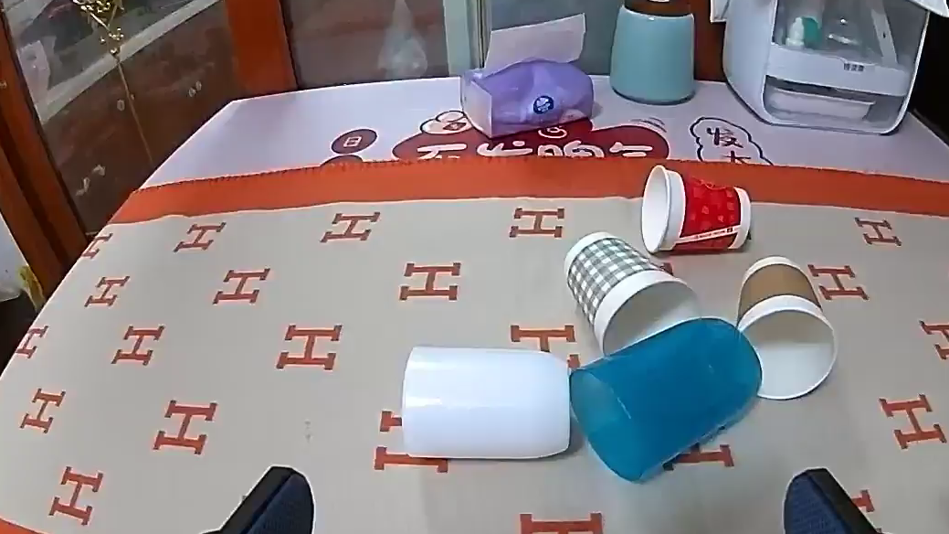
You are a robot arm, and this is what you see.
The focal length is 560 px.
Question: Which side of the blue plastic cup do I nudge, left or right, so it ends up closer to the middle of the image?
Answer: Right.

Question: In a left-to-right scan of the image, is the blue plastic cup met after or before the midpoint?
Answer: After.

